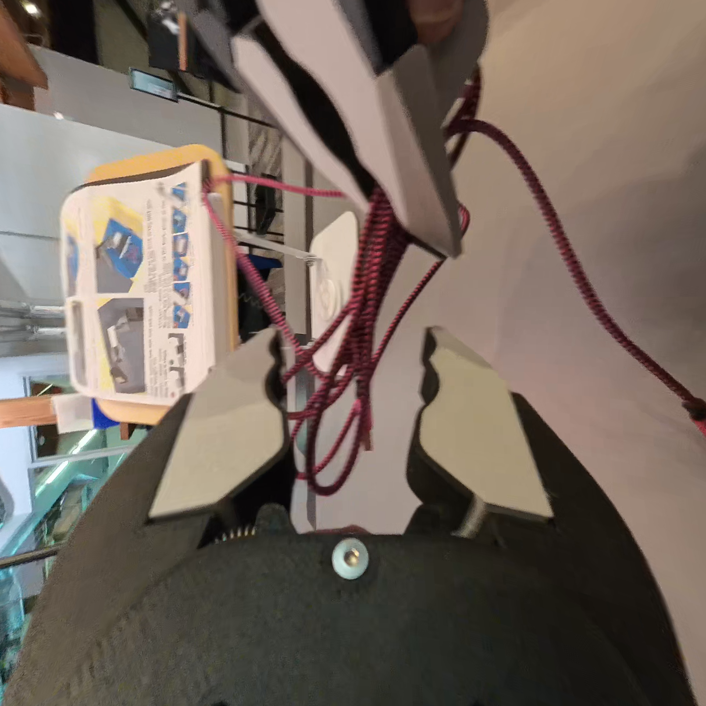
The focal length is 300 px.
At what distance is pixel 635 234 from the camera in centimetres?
14.8

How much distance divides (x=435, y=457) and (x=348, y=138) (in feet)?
0.352

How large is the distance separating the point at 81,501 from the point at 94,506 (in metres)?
6.853

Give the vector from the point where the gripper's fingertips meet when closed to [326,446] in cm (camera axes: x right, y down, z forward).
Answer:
(-4.6, 17.4, 37.2)

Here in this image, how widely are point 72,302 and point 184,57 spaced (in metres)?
2.494

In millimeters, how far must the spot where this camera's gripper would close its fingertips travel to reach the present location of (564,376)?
135

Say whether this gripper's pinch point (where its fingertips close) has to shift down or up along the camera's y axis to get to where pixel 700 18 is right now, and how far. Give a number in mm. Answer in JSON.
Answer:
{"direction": "up", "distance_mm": 132}

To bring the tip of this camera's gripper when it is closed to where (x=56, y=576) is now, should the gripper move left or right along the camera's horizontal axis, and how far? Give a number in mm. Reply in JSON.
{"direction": "left", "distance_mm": 50}

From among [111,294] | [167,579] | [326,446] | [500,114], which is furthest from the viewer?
[326,446]

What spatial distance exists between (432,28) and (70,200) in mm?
543

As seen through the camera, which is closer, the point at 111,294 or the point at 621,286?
the point at 621,286

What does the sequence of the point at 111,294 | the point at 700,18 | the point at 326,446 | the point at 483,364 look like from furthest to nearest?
the point at 326,446 → the point at 111,294 → the point at 700,18 → the point at 483,364

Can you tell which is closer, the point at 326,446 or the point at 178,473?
the point at 178,473

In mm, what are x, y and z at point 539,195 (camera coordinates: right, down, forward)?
(75, -63, 119)

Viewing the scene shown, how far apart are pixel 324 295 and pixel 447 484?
419mm

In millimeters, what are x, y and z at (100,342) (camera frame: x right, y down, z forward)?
(-340, -14, 399)

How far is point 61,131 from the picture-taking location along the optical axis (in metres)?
3.421

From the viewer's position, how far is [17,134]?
3265 millimetres

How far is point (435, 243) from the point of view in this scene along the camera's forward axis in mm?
109

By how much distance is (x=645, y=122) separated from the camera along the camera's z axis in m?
0.143

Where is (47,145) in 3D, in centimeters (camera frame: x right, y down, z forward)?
(-348.6, -237.1, 337.8)

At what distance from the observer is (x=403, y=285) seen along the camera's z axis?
0.309 m

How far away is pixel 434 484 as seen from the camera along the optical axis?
0.222 feet

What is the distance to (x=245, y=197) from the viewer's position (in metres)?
4.381

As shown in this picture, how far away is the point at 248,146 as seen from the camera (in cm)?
441.2

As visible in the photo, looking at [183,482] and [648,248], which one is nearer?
[183,482]

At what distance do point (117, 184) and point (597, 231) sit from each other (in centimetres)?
50.5
